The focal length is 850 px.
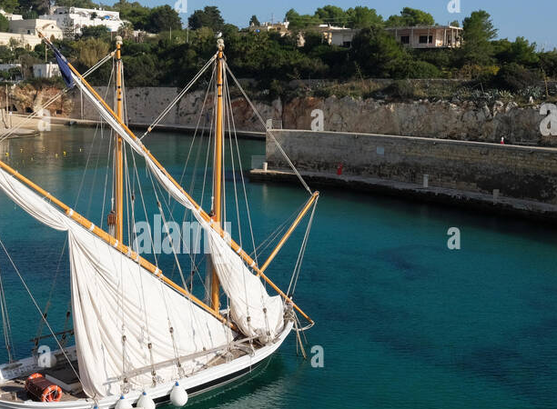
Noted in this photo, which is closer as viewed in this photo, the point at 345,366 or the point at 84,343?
the point at 84,343

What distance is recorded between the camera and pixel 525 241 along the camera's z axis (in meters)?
40.8

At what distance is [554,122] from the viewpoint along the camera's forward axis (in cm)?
5875

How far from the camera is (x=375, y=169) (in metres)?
57.4

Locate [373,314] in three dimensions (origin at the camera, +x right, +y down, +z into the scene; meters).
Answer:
(3.06, 3.61, 28.02)

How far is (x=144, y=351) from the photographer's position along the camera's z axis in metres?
19.9

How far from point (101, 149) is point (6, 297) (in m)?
50.9

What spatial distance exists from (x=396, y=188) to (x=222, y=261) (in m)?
32.9

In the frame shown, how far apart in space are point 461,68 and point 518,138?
17138mm

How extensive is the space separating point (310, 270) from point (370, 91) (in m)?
45.7

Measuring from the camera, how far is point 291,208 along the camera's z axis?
5018cm

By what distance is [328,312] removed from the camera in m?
28.1

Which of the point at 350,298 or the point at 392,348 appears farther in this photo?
the point at 350,298

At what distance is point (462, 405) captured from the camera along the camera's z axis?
20.6 m

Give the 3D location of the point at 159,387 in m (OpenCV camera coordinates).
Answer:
(-2.74, 4.24, 19.34)

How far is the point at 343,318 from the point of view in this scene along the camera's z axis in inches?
1080

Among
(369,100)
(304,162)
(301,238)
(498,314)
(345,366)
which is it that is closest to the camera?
(345,366)

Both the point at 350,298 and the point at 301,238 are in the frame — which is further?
the point at 301,238

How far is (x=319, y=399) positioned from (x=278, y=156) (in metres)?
45.5

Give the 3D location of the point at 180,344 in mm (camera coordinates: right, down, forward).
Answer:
(-2410, 3473, 20805)

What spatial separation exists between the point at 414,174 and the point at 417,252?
1721cm

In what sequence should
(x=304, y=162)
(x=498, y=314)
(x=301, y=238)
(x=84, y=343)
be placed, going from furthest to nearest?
(x=304, y=162), (x=301, y=238), (x=498, y=314), (x=84, y=343)

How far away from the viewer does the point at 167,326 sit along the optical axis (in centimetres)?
2046
